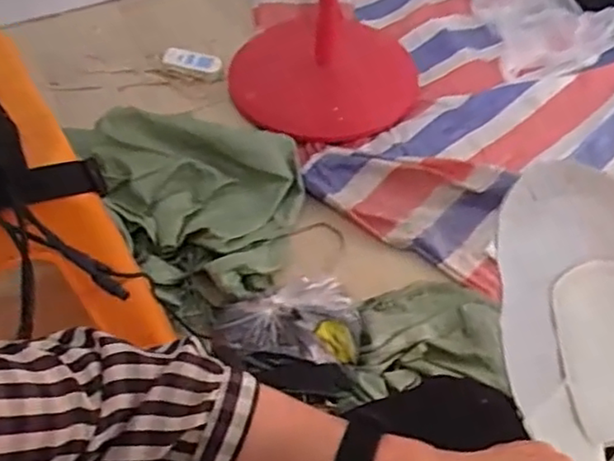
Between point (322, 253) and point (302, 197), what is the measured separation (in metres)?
0.13

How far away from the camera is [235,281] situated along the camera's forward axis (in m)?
1.05

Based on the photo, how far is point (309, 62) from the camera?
149.6 centimetres

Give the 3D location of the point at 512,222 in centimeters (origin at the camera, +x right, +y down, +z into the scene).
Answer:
(16.8, -0.6, 53.5)

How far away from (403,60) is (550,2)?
0.40 meters

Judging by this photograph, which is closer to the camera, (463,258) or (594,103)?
(463,258)

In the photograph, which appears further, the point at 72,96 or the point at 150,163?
the point at 72,96

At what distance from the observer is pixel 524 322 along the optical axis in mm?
530

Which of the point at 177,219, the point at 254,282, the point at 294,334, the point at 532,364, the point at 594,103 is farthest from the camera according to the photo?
the point at 594,103

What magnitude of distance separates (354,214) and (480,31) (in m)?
0.71

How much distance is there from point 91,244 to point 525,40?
1.29 m

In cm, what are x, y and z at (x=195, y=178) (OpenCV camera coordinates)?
(-20.6, -9.5, 120.6)

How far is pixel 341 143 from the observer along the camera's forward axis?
1366mm

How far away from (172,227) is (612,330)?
0.82 m

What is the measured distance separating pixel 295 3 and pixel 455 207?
862 mm

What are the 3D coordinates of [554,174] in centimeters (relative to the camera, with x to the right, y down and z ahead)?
(19.8, -4.5, 52.4)

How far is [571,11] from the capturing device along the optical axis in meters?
1.61

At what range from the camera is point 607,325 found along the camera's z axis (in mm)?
521

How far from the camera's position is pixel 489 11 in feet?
5.48

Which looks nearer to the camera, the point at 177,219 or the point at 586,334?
the point at 586,334

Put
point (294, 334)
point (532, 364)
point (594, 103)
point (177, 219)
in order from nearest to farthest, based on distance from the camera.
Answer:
point (532, 364) → point (294, 334) → point (177, 219) → point (594, 103)

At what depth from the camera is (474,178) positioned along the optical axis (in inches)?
47.22

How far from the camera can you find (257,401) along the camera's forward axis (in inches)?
16.11
